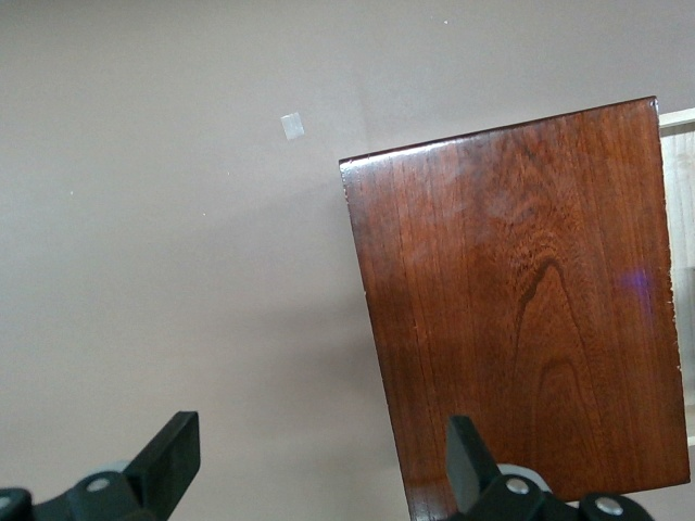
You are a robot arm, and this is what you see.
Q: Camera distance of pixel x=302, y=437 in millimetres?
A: 611 mm
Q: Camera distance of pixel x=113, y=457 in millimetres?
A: 628 mm
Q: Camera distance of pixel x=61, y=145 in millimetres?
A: 558 mm
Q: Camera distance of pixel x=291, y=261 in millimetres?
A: 571 mm
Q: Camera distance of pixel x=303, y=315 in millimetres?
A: 582 mm
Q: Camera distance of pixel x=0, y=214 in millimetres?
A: 576 mm
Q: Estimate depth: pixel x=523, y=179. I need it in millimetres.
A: 341 mm
